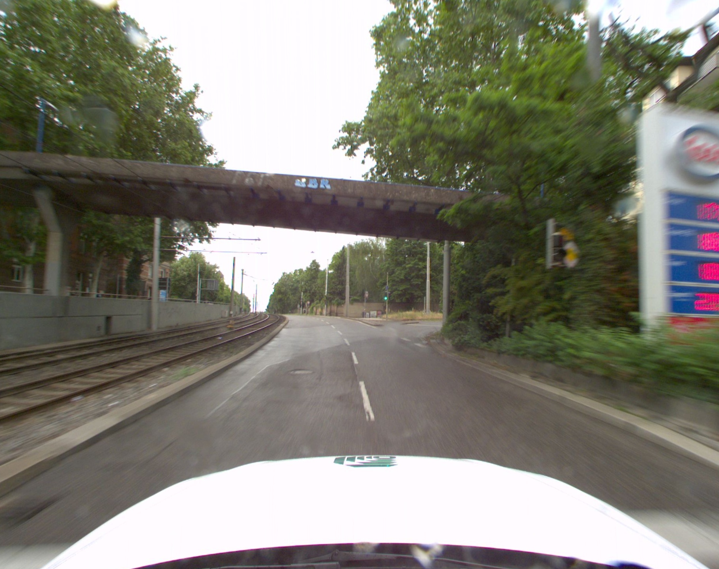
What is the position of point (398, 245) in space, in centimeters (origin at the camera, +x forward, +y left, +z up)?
(6220, -642, 615)

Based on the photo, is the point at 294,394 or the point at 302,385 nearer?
the point at 294,394

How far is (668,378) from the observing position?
5.28 m

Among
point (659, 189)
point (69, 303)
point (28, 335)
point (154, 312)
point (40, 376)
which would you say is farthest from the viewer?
point (154, 312)

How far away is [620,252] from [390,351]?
846 centimetres

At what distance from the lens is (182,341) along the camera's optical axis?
18.3 meters

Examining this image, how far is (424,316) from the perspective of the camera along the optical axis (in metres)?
40.8

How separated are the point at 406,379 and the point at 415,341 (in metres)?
10.2

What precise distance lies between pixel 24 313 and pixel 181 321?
1552cm

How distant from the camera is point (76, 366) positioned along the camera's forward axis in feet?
36.2

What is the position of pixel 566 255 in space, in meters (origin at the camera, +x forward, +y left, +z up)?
(7.79, -4.22, 0.56)

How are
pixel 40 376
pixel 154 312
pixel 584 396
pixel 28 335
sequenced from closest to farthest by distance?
pixel 584 396 → pixel 40 376 → pixel 28 335 → pixel 154 312

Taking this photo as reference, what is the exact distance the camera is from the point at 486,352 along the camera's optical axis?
11.1 meters

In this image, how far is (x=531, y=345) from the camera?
889cm

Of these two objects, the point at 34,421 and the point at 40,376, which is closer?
the point at 34,421

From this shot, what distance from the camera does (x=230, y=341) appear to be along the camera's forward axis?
17.7 meters

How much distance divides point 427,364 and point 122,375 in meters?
8.33

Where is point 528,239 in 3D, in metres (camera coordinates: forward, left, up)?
(9.43, -4.15, 1.06)

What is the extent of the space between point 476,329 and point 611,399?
7166 millimetres

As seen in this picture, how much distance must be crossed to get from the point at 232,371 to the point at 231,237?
16.1 metres

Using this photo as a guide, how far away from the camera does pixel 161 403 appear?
244 inches

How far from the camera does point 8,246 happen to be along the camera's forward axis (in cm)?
2647

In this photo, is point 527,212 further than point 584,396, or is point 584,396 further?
point 527,212
